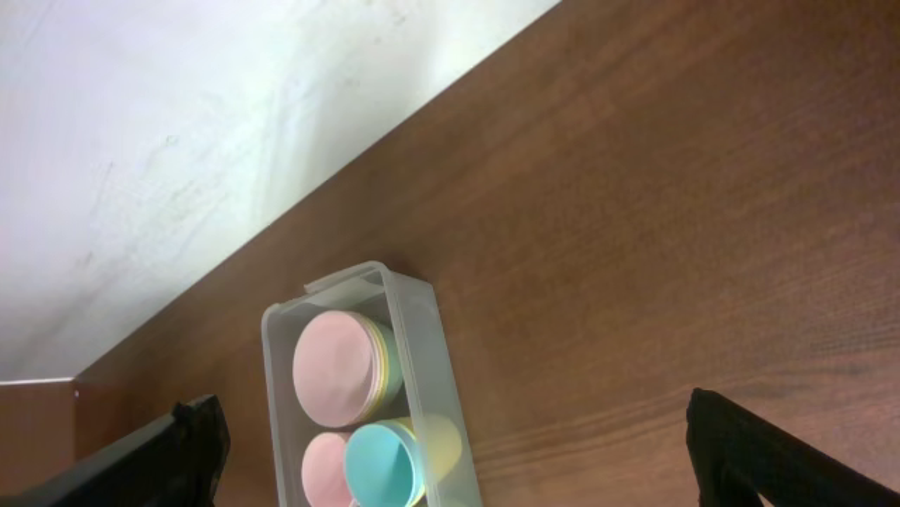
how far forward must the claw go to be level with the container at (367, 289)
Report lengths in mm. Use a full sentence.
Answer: Looking down the gripper's axis, the fingertips are behind the container at (367, 289) by 362 millimeters.
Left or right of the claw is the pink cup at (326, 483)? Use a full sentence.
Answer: For alignment with the pink cup at (326, 483), the direction of travel is left.
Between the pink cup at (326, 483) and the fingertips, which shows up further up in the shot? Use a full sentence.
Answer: The fingertips are further up in the shot.
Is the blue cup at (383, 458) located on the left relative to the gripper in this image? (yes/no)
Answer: yes
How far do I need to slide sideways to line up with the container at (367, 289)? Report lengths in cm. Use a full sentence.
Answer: Seen from the wrist camera, the container at (367, 289) is offset from the fingertips by 9 centimeters to the left.
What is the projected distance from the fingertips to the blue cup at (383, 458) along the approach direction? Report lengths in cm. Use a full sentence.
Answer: The forward offset of the blue cup at (383, 458) from the gripper's fingertips along the gripper's pointing direction is 21 centimeters.
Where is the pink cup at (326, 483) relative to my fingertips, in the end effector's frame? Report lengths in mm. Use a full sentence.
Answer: Move the gripper 118 millimeters to the left, 319 millimeters down and 237 millimeters forward.
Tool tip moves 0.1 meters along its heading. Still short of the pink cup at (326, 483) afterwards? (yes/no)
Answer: yes
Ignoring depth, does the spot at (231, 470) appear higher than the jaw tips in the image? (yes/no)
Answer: No.
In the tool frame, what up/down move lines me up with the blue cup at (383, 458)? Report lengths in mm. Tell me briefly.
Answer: It's 258 millimeters down.
